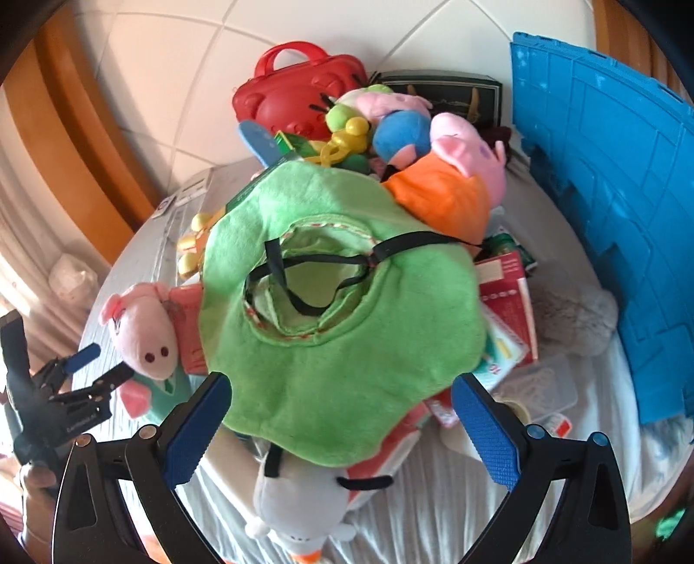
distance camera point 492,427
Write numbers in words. Three inches.
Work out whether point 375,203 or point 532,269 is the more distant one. Point 532,269.
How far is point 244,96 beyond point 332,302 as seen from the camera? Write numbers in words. Ten inches.
